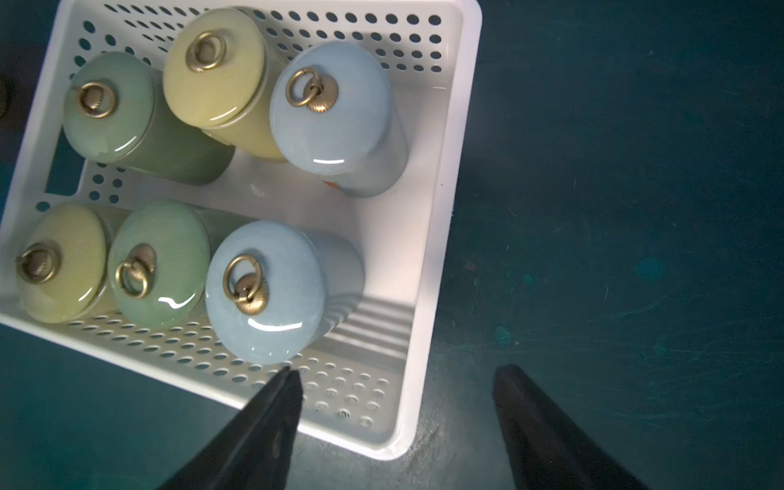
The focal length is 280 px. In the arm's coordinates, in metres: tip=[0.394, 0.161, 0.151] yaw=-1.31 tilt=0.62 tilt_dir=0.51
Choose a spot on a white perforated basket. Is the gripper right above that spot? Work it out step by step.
White perforated basket: pixel (363, 370)
Spot straight below the gripper: (411, 346)
Offset right in the image ≈ -0.043 m
Offset up in the image ≈ -0.031 m
Image right, in the arm's axes = (cos(yaw), sin(yaw)) = (cos(-1.31), sin(-1.31)) = (0.258, -0.966)
Image up, in the arm's axes = (-sin(yaw), cos(yaw)) = (0.966, 0.258)
Move = offset right × image right + offset up × image up = -0.043 × (0.258, -0.966) + (-0.031) × (0.966, 0.258) = (-0.041, 0.034) m
Goal = tip + move = (0.394, 0.161) + (-0.041, 0.034) = (0.353, 0.195) m
Length of the move = √((-0.041)² + 0.034²) = 0.053 m
Lined up (within 0.02 m)? 0.053 ≥ 0.02, so no
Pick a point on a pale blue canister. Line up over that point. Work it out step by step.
Pale blue canister: pixel (336, 123)
Spot straight below the gripper: (411, 346)
Offset right in the image ≈ -0.042 m
Offset up in the image ≈ 0.118 m
Image right, in the arm's axes = (cos(yaw), sin(yaw)) = (cos(-1.31), sin(-1.31)) = (0.258, -0.966)
Image up, in the arm's axes = (-sin(yaw), cos(yaw)) = (0.966, 0.258)
Move = offset right × image right + offset up × image up = -0.042 × (0.258, -0.966) + 0.118 × (0.966, 0.258) = (0.103, 0.071) m
Goal = tip + move = (0.394, 0.161) + (0.103, 0.071) = (0.497, 0.232) m
Length of the move = √(0.103² + 0.071²) = 0.125 m
Lined up before the move (within 0.02 m)? 0.125 ≥ 0.02, so no
